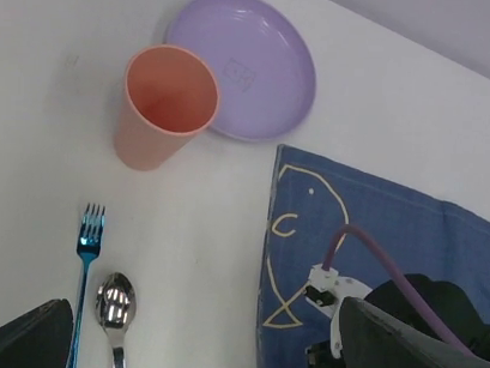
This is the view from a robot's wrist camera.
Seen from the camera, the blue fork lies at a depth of 48.7 centimetres.
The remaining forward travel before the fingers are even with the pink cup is 35.3 centimetres.
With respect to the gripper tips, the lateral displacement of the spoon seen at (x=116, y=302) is 8.7 centimetres to the left.
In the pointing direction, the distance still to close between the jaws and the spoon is 17.8 centimetres.
